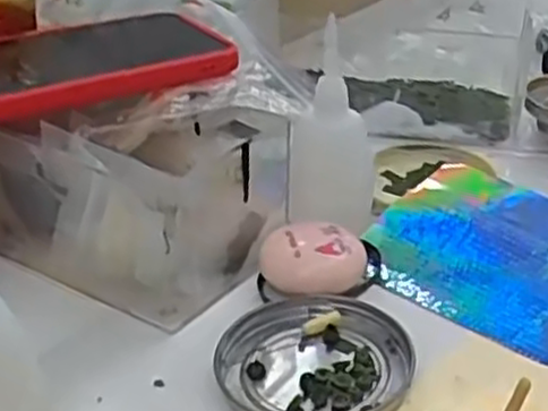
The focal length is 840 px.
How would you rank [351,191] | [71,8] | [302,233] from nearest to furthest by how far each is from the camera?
[302,233], [351,191], [71,8]

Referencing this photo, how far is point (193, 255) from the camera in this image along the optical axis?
15.10 inches

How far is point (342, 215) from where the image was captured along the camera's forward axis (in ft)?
1.479

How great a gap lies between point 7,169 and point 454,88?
1.035ft

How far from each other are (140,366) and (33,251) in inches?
3.75

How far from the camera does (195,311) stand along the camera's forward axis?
0.385m

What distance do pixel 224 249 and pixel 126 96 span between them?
0.087 meters

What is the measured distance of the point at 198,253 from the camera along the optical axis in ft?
1.266

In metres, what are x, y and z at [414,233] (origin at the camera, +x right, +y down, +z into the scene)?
(0.072, 0.015, 0.428)

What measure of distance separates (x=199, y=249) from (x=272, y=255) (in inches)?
1.32

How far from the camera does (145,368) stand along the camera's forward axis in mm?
355

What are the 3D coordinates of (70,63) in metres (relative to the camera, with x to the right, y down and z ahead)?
(-0.117, -0.083, 0.518)

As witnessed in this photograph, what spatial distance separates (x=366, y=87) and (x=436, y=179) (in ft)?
0.517

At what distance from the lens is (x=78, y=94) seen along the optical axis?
15.90 inches

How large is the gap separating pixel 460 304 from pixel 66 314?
17.7 cm

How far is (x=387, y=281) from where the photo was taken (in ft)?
1.310

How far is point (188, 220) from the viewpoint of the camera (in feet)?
1.239

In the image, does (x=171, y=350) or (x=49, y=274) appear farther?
(x=49, y=274)

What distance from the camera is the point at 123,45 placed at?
53.9 cm

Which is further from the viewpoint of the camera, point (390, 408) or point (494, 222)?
point (494, 222)

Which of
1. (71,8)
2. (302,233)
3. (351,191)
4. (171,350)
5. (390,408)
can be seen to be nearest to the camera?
(390,408)

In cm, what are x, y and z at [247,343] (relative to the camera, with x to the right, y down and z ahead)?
(-1.1, 6.0, 36.6)

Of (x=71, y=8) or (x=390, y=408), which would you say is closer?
(x=390, y=408)
